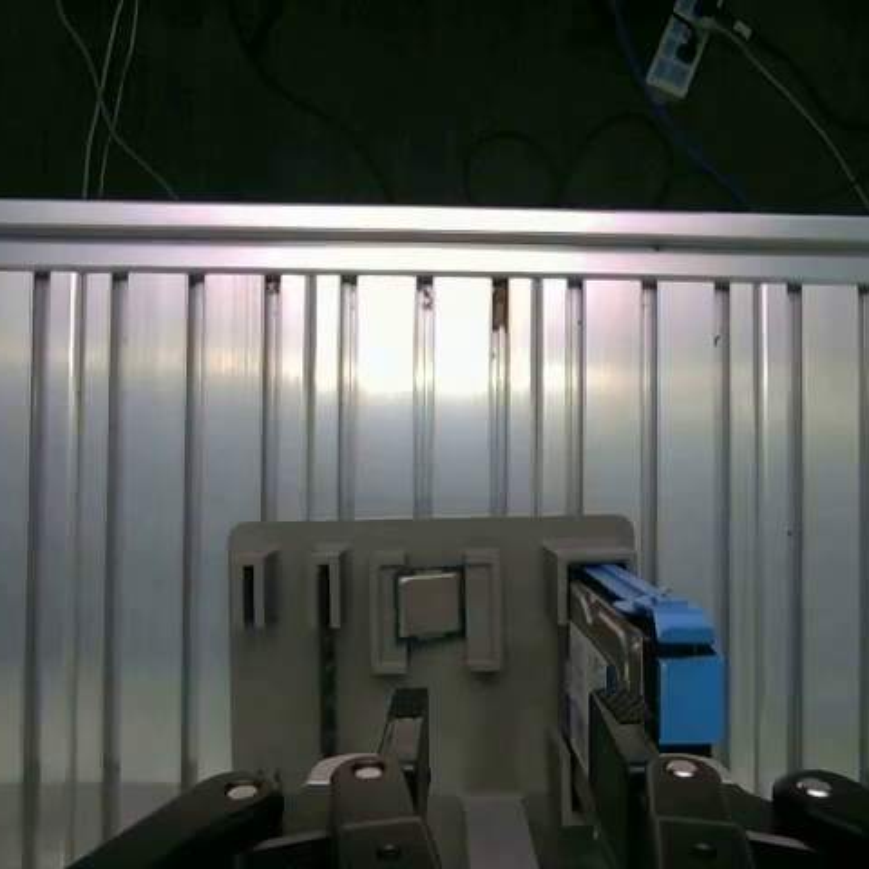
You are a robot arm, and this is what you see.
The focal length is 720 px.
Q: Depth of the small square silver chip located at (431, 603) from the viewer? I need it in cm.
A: approximately 35.8cm
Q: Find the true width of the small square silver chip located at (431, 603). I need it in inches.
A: approximately 1.2in
